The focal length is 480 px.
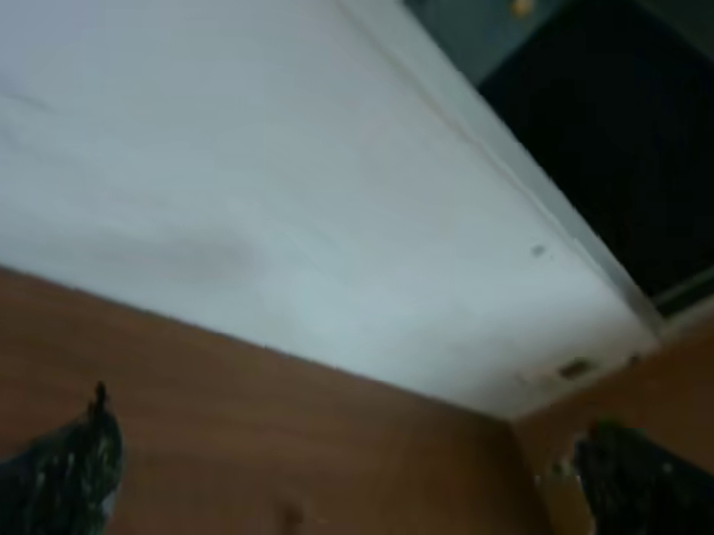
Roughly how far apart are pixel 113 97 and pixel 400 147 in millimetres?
229

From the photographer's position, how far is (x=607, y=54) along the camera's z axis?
118.9cm

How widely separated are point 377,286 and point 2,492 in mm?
525

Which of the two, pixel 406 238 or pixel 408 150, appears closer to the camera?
pixel 408 150

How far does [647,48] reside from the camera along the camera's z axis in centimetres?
111.0

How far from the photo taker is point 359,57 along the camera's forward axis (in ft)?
1.166

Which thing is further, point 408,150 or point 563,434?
point 563,434

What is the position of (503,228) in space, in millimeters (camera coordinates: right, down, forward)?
(167, -45, 551)

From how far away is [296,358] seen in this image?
2.170 ft

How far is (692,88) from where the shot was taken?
100.4cm

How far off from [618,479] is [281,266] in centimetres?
45.3

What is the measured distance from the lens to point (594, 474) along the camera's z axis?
9.2cm

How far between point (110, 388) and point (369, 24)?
1.246ft

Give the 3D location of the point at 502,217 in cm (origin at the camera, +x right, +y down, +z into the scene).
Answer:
(16.1, -5.5, 53.6)

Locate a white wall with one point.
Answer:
[180,165]

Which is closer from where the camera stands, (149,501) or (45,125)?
(45,125)

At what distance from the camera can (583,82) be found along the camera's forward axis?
121.5 cm

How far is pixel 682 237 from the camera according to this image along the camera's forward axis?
928 millimetres
